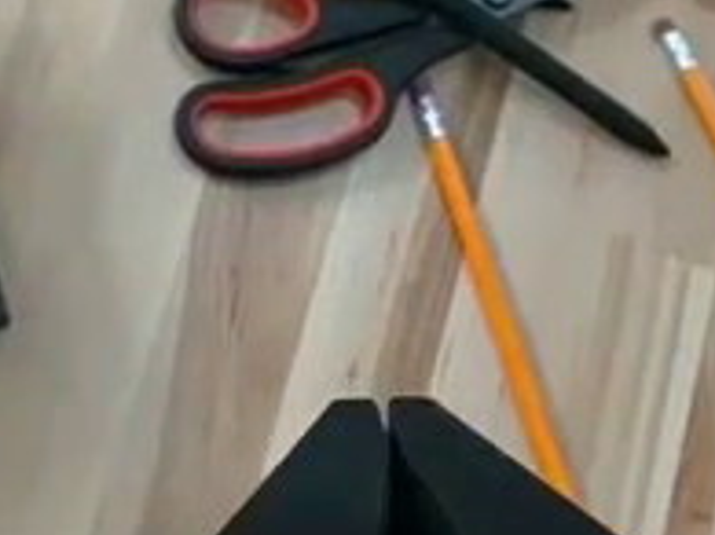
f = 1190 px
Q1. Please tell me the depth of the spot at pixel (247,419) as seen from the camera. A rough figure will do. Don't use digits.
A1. thirty-seven centimetres

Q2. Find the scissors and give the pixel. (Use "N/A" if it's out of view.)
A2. (364,49)

